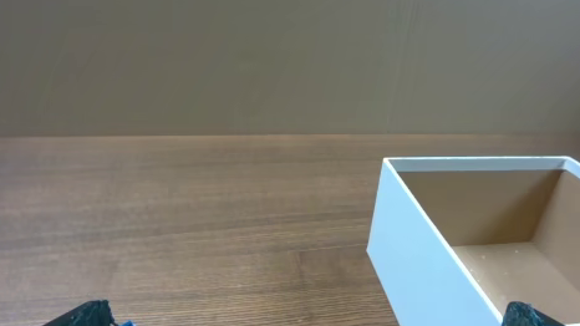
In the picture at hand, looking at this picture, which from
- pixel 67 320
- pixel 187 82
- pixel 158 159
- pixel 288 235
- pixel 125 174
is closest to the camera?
pixel 67 320

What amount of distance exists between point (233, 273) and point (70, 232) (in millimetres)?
171

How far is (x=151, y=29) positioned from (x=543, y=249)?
528mm

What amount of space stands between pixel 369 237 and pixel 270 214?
4.24 inches

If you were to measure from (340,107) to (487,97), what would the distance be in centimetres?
24.9

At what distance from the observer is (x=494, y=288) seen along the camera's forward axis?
13.79 inches

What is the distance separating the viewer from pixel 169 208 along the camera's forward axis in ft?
1.44

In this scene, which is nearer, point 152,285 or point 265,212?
point 152,285

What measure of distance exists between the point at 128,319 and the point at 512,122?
65.7 cm

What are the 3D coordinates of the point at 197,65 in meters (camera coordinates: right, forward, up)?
(-0.126, 0.565, 0.134)

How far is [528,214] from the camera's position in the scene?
1.284ft

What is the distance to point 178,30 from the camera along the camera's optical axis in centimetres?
54.2

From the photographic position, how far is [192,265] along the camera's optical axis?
1.182 feet

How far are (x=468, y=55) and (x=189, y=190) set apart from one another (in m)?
0.46

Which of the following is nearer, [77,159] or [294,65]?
[77,159]

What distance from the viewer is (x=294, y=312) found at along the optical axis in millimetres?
318

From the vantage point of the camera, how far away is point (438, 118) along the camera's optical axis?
0.66 metres

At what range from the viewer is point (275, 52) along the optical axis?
1.879ft

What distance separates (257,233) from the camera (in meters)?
0.41

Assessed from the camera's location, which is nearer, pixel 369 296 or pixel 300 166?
pixel 369 296

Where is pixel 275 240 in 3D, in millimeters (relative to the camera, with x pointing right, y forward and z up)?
(-14, 398, -77)

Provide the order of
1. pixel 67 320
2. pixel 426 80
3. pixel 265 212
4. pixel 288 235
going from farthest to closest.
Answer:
1. pixel 426 80
2. pixel 265 212
3. pixel 288 235
4. pixel 67 320

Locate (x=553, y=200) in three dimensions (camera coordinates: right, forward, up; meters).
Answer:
(0.257, 0.379, -0.037)
